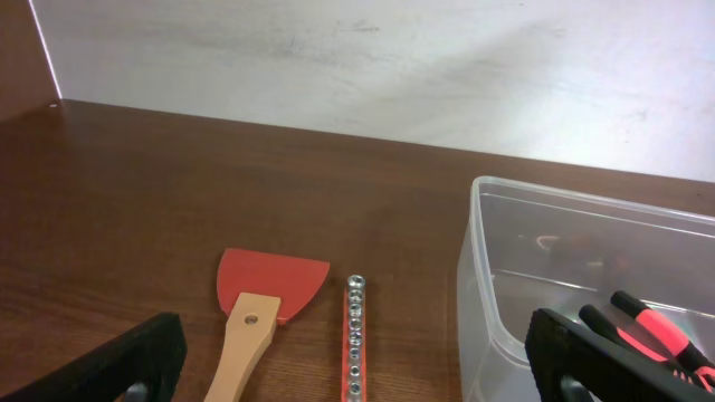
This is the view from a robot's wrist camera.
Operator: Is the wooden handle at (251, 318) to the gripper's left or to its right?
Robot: left
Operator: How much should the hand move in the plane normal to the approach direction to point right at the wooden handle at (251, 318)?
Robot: left by 8.0cm / down by 12.9cm
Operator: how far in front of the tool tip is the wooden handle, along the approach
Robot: 13.7cm
